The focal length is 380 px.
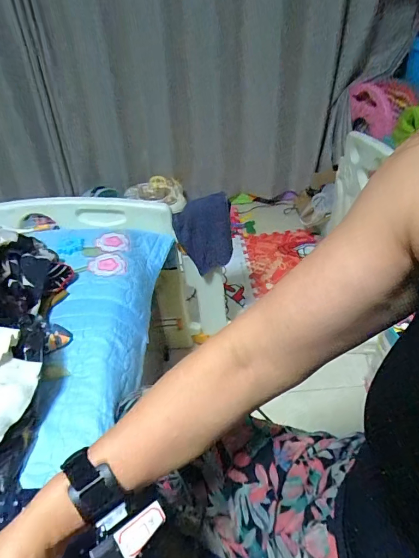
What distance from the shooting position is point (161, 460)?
334 mm

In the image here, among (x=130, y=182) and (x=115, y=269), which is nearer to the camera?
(x=115, y=269)

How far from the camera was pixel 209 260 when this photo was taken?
1067mm

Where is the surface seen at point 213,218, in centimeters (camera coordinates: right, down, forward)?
(1.1, -16.5, 104.0)

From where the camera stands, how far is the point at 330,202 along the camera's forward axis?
168.5 cm

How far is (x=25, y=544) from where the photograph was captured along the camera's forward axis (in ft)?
0.951

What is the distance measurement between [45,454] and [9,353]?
0.498 ft

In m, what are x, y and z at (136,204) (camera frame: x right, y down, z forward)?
(-0.193, -0.197, 0.996)

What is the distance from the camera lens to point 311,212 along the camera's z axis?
1704 mm

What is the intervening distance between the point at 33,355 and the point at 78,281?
0.240 meters

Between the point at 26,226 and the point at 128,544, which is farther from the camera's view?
the point at 26,226

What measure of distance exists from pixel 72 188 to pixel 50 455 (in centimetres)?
200.2

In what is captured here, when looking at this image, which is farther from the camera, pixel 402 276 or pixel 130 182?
pixel 130 182

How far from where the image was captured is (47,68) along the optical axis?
1.208m

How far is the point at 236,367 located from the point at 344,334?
3.97 inches

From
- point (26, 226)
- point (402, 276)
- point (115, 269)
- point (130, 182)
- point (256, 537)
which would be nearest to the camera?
point (402, 276)

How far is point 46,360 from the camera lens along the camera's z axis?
0.637 metres

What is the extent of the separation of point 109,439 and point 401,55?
6.767 ft

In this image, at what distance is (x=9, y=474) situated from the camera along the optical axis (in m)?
0.495

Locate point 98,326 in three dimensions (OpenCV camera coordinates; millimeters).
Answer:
(-209, 90, 715)

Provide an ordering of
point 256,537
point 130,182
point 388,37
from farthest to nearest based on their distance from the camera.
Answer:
point 130,182 > point 388,37 > point 256,537

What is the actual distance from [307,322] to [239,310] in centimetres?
121.2

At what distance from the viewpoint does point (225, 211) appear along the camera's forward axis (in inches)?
42.36
